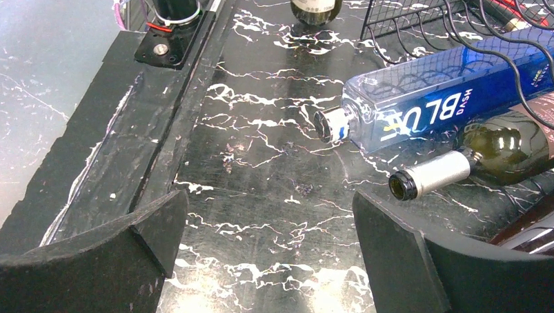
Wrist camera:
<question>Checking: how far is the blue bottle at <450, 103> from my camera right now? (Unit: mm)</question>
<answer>302 millimeters</answer>
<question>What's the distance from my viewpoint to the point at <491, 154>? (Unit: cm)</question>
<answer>27.8 centimeters</answer>
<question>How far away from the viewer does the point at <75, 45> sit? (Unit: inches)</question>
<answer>16.7 inches</answer>
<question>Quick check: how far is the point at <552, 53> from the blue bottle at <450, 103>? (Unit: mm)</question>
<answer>143 millimeters</answer>
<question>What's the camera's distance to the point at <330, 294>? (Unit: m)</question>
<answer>0.278 meters</answer>
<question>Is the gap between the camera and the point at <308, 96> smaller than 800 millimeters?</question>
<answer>yes</answer>
